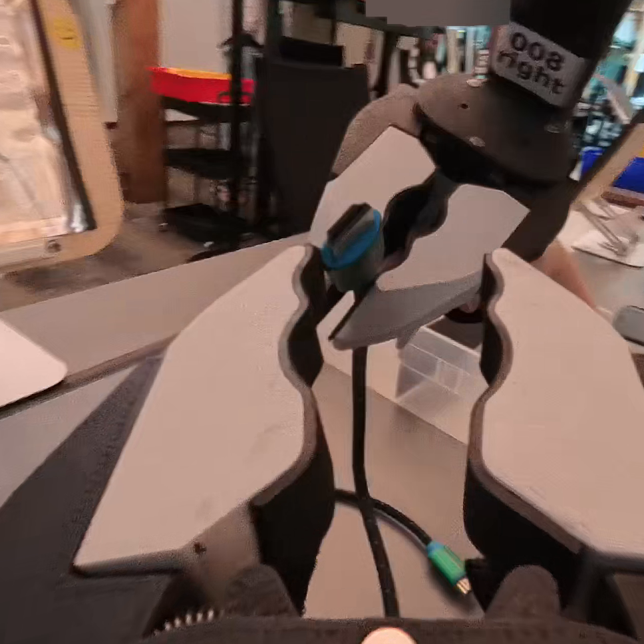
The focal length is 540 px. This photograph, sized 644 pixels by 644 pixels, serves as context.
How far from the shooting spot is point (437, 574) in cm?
37.5

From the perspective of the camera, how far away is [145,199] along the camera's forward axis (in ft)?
10.669

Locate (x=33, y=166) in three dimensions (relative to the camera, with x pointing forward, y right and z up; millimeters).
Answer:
(462, -223, 127)

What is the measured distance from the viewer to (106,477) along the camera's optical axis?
3.10 inches

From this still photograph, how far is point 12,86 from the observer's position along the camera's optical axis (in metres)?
0.447

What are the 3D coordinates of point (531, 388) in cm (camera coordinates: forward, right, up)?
(8.2, 3.4, -1.0)

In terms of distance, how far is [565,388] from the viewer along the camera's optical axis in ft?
0.266

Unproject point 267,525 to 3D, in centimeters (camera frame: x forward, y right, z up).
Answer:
(7.1, -0.6, -2.5)

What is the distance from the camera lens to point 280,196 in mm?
1102

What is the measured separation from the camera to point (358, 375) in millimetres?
226

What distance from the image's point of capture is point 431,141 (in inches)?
8.15

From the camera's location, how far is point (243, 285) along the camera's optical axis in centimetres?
11.5
